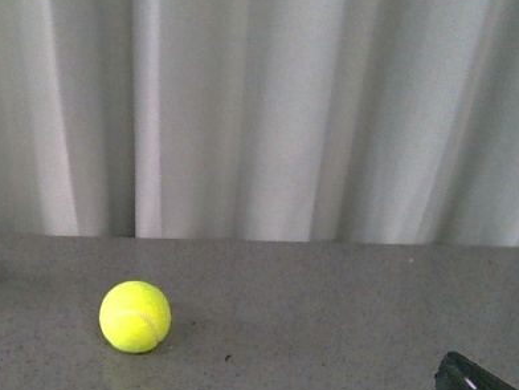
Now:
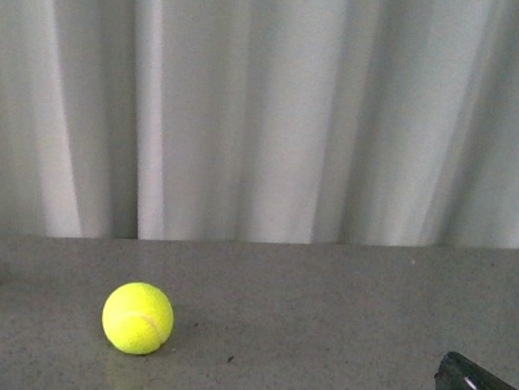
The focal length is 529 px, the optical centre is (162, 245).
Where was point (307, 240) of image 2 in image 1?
[305, 238]
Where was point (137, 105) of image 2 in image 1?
[134, 103]
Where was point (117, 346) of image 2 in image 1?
[114, 345]
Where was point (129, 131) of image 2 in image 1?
[126, 130]
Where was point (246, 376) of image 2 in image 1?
[244, 374]
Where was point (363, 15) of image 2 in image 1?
[361, 12]
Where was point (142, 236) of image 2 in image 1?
[139, 235]
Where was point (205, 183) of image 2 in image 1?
[203, 181]
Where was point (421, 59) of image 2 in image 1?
[419, 56]
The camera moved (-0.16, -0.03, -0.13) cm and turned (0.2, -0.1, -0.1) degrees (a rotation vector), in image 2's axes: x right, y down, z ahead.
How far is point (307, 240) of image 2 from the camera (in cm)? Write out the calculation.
Match in image 1: (305, 238)
Lens distortion: small
Corrected for the turn = (305, 238) rotated by (-0.2, 0.1, 0.1) degrees = (306, 240)
Shift in x = 306 - 307 = -1 px, too small to triangulate
Depth by eye ~ 71.5 cm
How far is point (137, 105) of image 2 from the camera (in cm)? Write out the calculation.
Match in image 1: (134, 103)
Lens distortion: small
Corrected for the turn = (134, 103) rotated by (-0.2, 0.1, 0.1) degrees = (135, 105)
Shift in x = 135 - 137 = -2 px, too small to triangulate
Depth by eye ~ 63.1 cm
